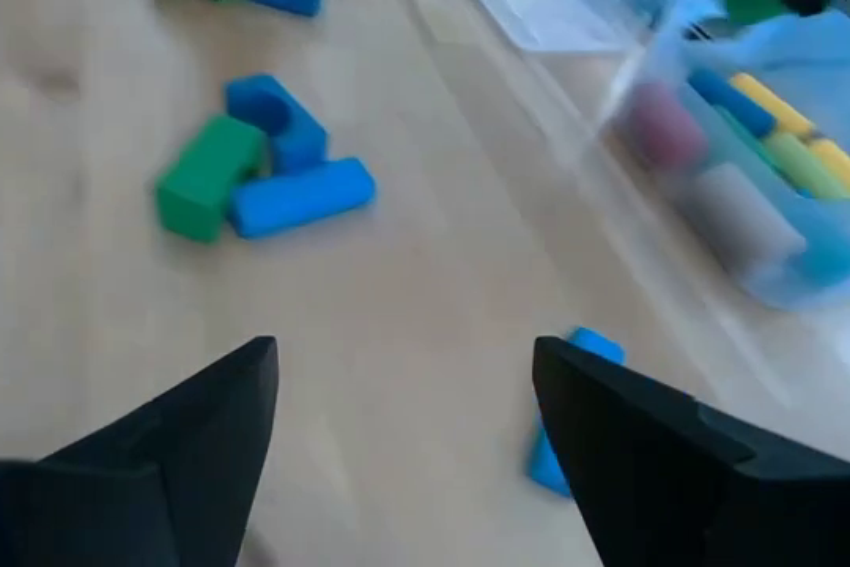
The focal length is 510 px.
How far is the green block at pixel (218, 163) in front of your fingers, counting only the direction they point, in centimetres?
15.5 cm
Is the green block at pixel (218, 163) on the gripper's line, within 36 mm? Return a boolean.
false
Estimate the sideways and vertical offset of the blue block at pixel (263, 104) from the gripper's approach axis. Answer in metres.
left by 0.062 m / up by 0.049 m
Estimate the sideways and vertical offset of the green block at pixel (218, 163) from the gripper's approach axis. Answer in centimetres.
left by 7.7 cm / up by 2.3 cm
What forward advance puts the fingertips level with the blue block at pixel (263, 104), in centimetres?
20.2 cm
